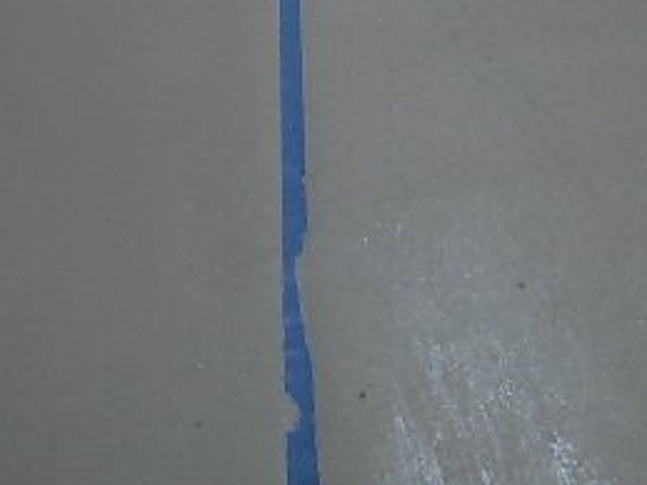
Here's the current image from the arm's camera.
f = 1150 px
Q: Looking at this photo, what's the depth of pixel (618, 451)?
(A) 78 mm
(B) 755 mm
(C) 167 mm
(D) 355 mm
A: D
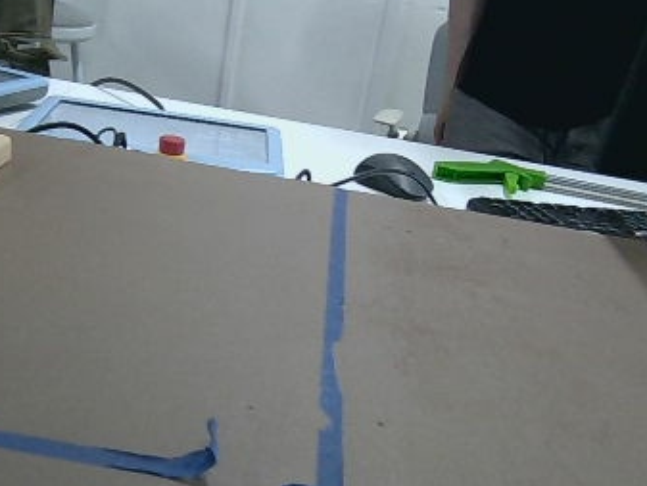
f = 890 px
Q: Looking at this photo, what's the depth of pixel (530, 225)?
(A) 690 mm
(B) 314 mm
(C) 143 mm
A: A
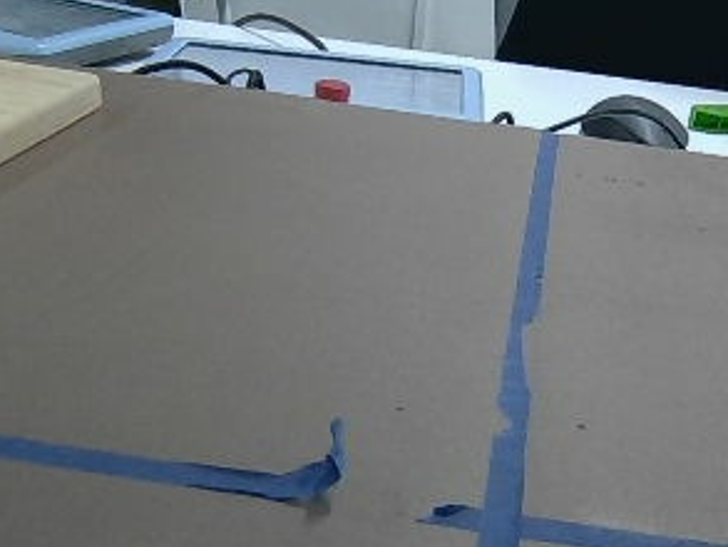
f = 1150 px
Q: Looking at this photo, what's the depth of pixel (234, 225)?
(A) 477 mm
(B) 249 mm
A: A
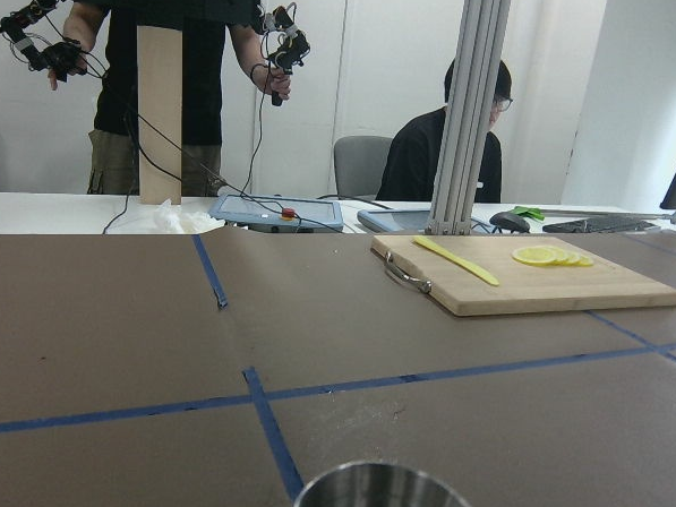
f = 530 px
Q: Looking at this photo, what's the depth of pixel (162, 31)?
(A) 571 mm
(B) 2391 mm
(C) 4889 mm
(D) 1169 mm
A: D
